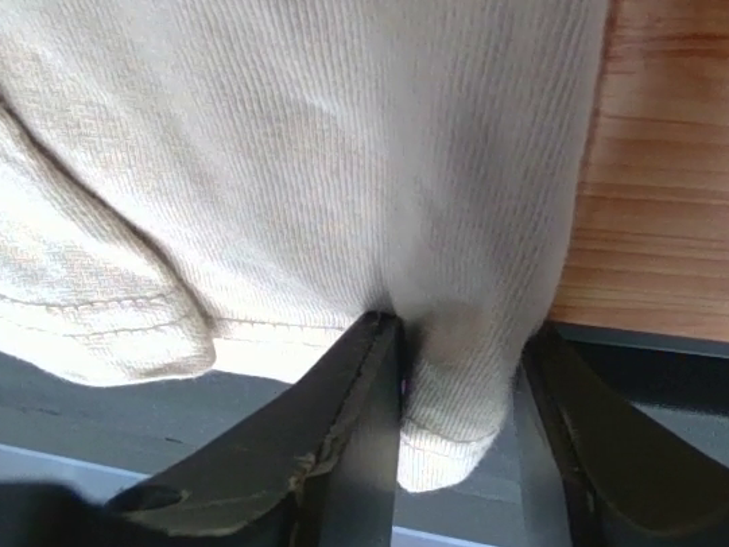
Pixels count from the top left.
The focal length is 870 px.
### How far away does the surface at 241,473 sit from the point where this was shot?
84 millimetres

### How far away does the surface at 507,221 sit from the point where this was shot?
105 millimetres

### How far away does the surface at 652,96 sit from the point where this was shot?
82 millimetres

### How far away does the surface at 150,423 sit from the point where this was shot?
248 millimetres

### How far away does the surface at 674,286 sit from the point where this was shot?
113 millimetres

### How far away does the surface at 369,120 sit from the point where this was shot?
99 millimetres

